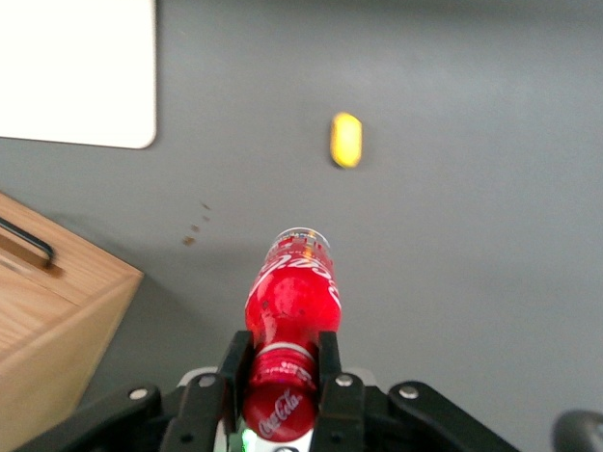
Has the bottle at (291, 292) got more than 10 centimetres of space between it and the camera?
Answer:
Yep.
Report the depth value at the surface at (164, 198).
Answer:
It's about 66 centimetres away.
Is it the case that the surface at (78, 307) lies farther from the camera than the surface at (189, 315)?
Answer:
Nope.
How far is the surface at (90, 338) from me, looking through this camera?
Answer:
The surface at (90, 338) sits about 60 centimetres away.
